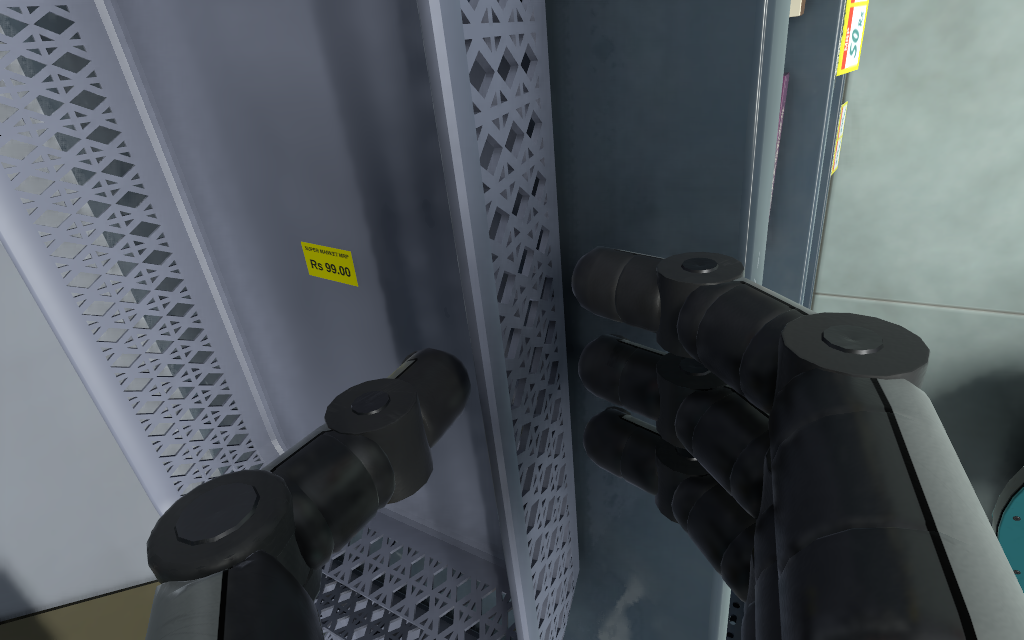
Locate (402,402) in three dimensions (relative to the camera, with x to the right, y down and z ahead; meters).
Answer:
(-0.023, 0.017, 0.111)

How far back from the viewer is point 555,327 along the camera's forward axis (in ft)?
0.533

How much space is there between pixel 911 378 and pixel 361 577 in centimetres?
27.1

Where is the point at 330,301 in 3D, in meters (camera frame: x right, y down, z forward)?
(-0.082, -0.008, 0.241)

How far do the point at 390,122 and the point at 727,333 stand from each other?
5.37 inches

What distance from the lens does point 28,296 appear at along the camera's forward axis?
0.342 meters

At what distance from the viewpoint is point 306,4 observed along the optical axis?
173 mm

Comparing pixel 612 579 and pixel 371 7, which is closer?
pixel 371 7

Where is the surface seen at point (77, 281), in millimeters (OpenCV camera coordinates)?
(-296, -26, 363)

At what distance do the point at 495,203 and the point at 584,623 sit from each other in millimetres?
232

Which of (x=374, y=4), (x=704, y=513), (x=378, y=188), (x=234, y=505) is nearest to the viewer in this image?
(x=234, y=505)

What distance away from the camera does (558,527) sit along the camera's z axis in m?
0.185

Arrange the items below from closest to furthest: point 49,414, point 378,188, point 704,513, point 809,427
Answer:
1. point 809,427
2. point 704,513
3. point 378,188
4. point 49,414

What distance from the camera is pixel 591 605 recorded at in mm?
250

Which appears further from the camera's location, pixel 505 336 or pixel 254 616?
pixel 505 336

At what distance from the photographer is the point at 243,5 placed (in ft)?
0.613

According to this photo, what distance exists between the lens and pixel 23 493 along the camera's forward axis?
354 mm

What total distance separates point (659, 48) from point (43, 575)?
1.631 feet

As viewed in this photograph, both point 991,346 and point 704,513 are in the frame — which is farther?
point 991,346

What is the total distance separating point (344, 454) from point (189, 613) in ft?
0.113

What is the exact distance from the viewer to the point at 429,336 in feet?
0.712

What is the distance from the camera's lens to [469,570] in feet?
0.861

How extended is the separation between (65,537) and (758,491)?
0.477 meters
